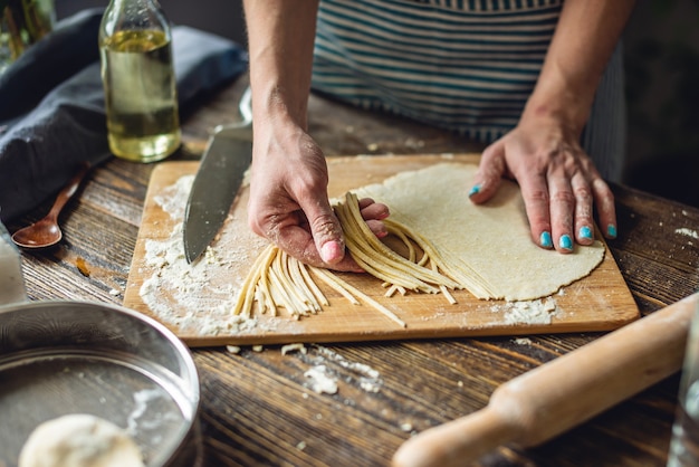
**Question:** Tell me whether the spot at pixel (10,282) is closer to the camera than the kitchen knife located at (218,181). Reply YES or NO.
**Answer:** YES.

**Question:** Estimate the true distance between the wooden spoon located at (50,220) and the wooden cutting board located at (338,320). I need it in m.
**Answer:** 0.306m.

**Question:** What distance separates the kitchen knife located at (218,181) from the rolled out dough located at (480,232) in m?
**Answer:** 0.256m.

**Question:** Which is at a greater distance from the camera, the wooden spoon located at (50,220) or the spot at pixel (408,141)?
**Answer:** The spot at pixel (408,141).

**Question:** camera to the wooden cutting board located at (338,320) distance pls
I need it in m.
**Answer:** 0.887m.

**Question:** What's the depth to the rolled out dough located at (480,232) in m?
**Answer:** 1.002m.

